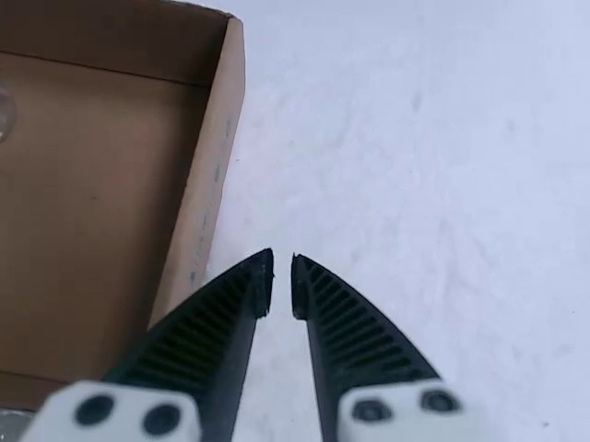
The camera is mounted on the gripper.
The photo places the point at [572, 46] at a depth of 27 cm.
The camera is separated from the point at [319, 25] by 27 cm.
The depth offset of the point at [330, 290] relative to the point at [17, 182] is -10 cm.
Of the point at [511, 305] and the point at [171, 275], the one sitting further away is the point at [511, 305].
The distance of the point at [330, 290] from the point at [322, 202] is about 11 cm.
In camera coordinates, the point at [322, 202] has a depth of 22 cm.
